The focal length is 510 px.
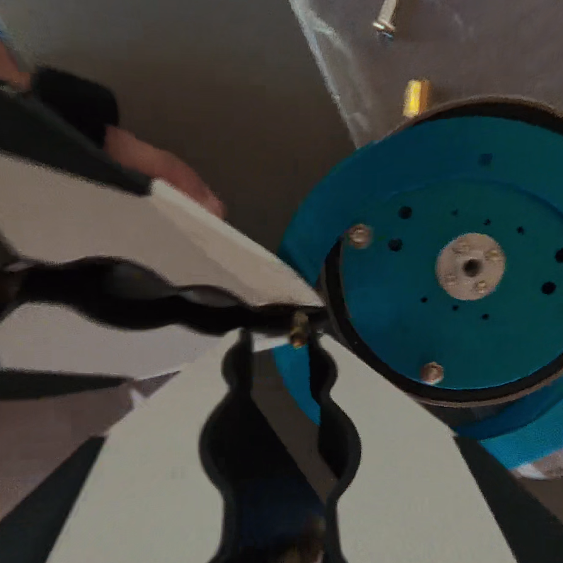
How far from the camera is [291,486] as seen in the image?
0.390 meters

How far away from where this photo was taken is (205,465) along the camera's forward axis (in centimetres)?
8.4

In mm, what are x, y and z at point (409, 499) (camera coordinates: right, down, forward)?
(21, 36, 75)

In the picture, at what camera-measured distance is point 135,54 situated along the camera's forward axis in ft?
0.689

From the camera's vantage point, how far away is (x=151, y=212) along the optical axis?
14.0 centimetres

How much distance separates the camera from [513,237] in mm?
154

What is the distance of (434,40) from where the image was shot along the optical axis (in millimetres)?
185

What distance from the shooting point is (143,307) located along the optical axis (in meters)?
0.163

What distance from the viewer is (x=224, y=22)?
0.659ft

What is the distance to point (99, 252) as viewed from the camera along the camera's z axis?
0.465 feet
